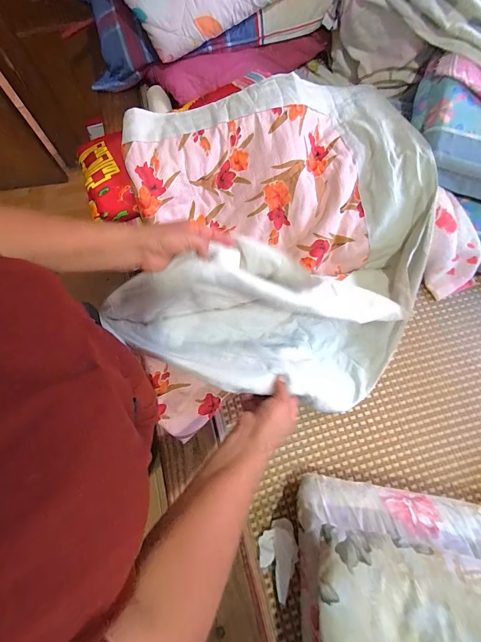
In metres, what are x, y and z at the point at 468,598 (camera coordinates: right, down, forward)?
(0.225, 0.270, 0.431)

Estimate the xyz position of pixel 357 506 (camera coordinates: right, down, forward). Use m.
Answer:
(0.158, 0.250, 0.552)

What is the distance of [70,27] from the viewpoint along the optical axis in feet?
2.169

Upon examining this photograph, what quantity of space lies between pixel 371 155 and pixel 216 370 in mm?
493

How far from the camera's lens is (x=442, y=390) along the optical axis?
0.683 m

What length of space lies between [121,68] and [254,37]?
0.343m

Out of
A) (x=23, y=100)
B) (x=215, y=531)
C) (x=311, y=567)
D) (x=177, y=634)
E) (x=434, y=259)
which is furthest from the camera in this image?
(x=23, y=100)

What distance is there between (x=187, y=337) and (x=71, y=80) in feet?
3.222

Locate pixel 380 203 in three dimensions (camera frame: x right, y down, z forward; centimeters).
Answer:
(25.4, -23.3, 58.5)

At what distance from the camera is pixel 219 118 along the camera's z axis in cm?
52.9

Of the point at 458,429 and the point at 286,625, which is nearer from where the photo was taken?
the point at 286,625

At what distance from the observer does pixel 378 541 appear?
471mm

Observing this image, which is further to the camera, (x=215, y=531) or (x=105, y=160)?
(x=105, y=160)

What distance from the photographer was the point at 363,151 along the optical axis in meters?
0.581

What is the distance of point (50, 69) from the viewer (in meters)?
0.775

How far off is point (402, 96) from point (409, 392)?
641 mm

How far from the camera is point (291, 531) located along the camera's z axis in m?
0.613

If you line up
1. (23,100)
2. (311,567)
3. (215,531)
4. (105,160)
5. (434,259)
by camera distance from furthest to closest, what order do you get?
(23,100)
(434,259)
(311,567)
(105,160)
(215,531)

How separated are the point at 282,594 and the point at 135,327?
1.486 ft

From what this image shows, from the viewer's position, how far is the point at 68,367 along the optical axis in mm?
236

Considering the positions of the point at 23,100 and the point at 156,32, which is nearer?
the point at 156,32

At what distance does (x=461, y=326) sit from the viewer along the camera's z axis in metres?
0.709

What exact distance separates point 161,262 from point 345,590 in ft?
1.421
